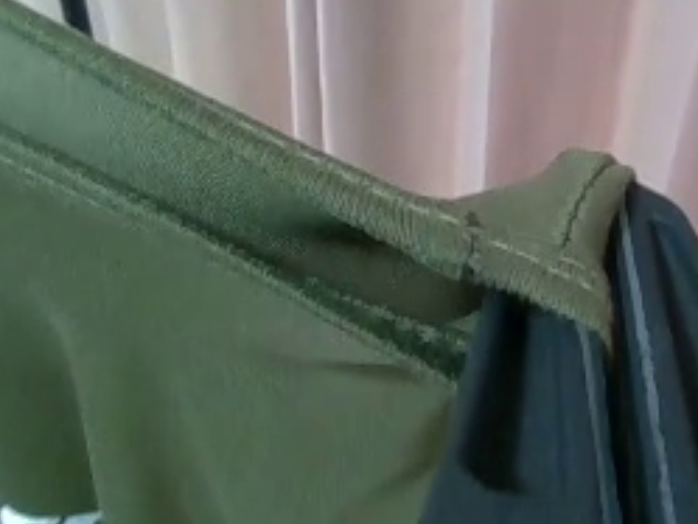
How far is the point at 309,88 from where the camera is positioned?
91.3cm

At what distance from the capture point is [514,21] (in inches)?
27.33

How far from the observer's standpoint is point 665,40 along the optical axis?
2.043 ft

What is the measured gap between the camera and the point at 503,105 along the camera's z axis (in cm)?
75.5

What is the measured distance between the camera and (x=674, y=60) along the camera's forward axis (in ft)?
2.067

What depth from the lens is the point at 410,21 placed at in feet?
2.474

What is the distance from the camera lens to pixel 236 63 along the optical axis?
920 mm
